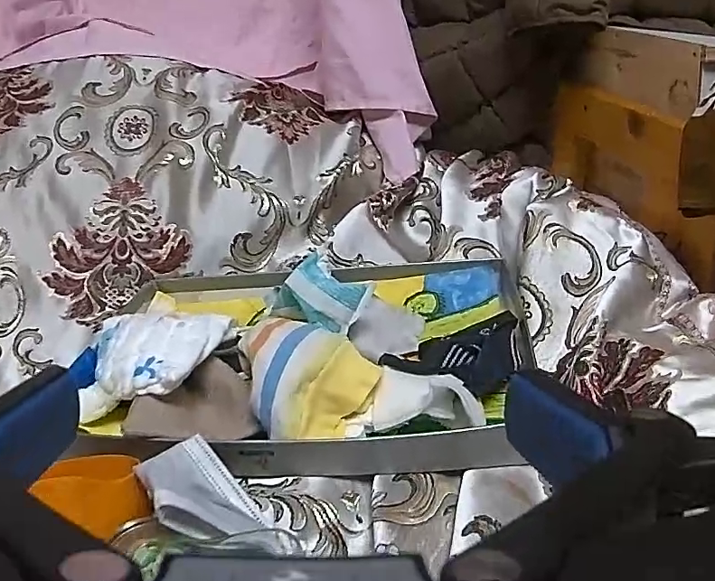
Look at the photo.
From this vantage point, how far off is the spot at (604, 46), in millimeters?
696 millimeters
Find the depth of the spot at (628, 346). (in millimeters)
437 millimeters
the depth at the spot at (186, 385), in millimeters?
480 millimeters
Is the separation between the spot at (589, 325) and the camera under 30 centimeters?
no
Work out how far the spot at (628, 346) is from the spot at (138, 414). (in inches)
13.3 inches
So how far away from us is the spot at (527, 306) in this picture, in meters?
0.545 meters
